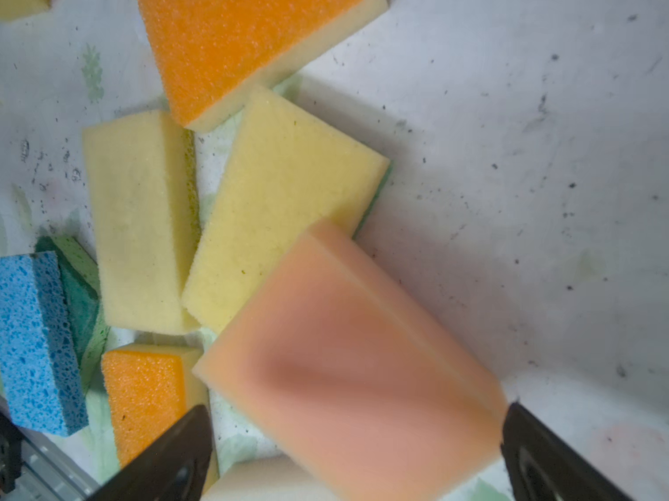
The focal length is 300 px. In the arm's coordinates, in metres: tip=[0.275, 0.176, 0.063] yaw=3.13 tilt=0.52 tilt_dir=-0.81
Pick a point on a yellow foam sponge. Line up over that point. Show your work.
Yellow foam sponge: pixel (279, 201)
Spot straight below the gripper: (363, 403)
Error right in the picture ≈ -0.049 m
Error up in the picture ≈ 0.067 m
Picture right, in the arm's axes = (cos(yaw), sin(yaw)) = (cos(3.13), sin(3.13)) = (-1.000, 0.012)
Picture up, in the arm's axes = (-sin(yaw), cos(yaw)) = (-0.012, -1.000)
Move = error right × picture right + error up × picture up = -0.049 × (-1.000, 0.012) + 0.067 × (-0.012, -1.000) = (0.048, -0.068) m
Target = tip + move = (0.275, 0.176) + (0.048, -0.068) = (0.323, 0.108) m
Length of the move = √(0.048² + (-0.068)²) = 0.083 m
Lined up before moving (within 0.02 m)? 0.083 ≥ 0.02, so no
